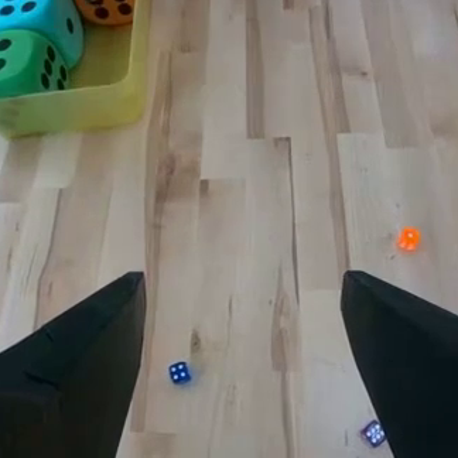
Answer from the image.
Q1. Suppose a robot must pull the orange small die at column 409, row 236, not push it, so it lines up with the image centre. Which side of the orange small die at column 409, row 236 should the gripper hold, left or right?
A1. left

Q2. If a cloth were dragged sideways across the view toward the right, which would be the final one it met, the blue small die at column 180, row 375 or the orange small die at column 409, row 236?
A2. the orange small die

